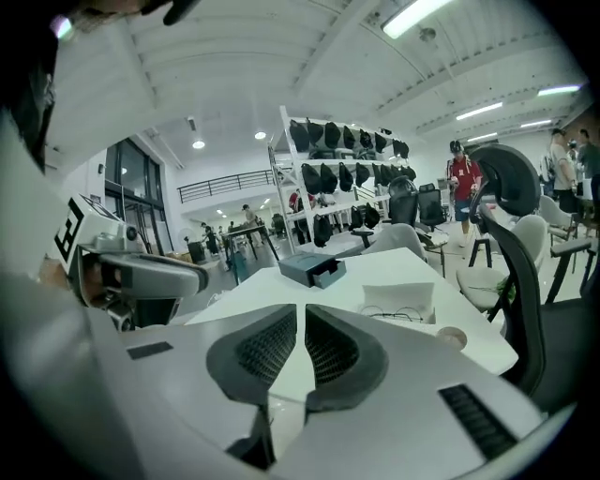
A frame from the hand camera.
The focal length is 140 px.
What's the straight distance from the case at (398, 298) over to the spot at (413, 207)? I need it in m. Tell me briefly.
=> Straight line: 1.26m.
Distance between the spot at (316, 116) and the spot at (186, 260) please
I need it in m. Answer in a sentence.
=> My estimate is 5.81m.
How far back from the lens is the case at (398, 298)? I need it in m. Tell me briefly.
=> 0.27m from the camera.
How much distance separates the camera from the spot at (316, 116)? I need it in m. Answer in a sentence.
=> I'd estimate 2.30m.
how far away is the spot at (186, 260) from the camera in this shot
I need it in m. Tell me briefly.
=> Somewhere near 4.26m.
Compute the depth of the spot at (375, 136) in camera coordinates. I need it in m. Tell me briefly.
=> Roughly 1.41m.
